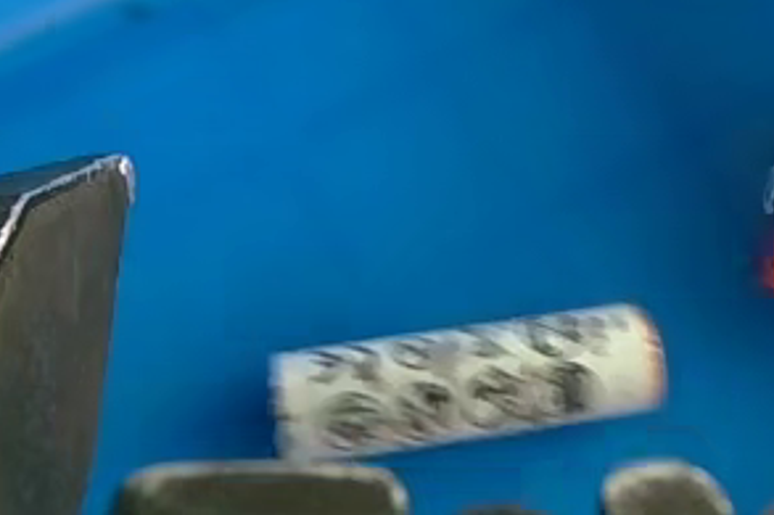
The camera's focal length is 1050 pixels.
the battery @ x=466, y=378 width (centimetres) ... 1.3
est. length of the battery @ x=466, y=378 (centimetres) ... 4.9
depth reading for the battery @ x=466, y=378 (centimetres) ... 12.7
